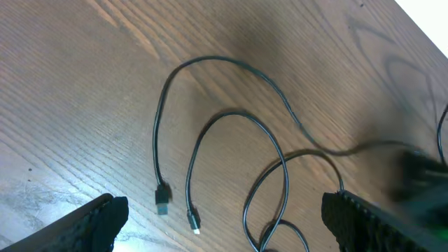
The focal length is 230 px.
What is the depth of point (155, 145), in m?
0.282
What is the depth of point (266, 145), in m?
0.324
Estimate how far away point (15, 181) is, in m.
0.242
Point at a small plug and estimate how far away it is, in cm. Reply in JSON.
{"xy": [162, 192], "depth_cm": 28.2}
